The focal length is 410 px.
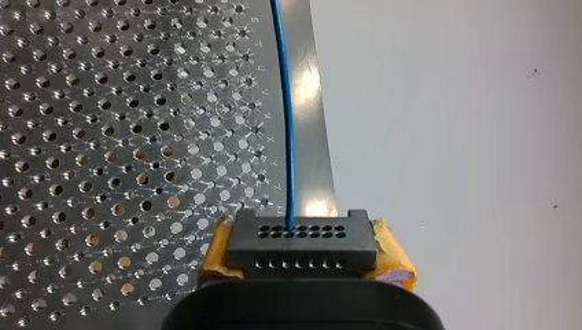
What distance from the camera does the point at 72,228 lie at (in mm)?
304

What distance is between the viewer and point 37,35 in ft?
1.00

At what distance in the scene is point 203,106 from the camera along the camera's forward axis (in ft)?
1.08

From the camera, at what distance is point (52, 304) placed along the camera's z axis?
29.7 cm

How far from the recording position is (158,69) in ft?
1.06

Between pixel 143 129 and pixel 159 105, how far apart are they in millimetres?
23

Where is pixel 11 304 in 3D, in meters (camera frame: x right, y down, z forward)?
(-0.198, 0.090, 0.291)

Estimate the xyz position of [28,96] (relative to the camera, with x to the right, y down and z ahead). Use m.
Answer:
(-0.193, -0.058, 0.302)

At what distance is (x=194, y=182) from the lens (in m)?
0.32

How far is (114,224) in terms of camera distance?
310 mm

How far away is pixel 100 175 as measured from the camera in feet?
1.01

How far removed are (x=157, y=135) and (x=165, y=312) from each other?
13.5 cm

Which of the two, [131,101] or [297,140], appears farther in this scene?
[297,140]

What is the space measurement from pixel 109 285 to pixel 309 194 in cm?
16.8

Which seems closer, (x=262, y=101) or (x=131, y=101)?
(x=131, y=101)

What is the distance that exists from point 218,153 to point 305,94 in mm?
89

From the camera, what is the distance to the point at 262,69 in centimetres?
34.2

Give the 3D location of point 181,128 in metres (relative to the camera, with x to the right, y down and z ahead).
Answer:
(-0.087, -0.038, 0.324)

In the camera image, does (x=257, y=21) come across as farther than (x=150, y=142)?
Yes

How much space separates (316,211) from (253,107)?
3.94 inches

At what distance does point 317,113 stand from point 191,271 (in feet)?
0.54
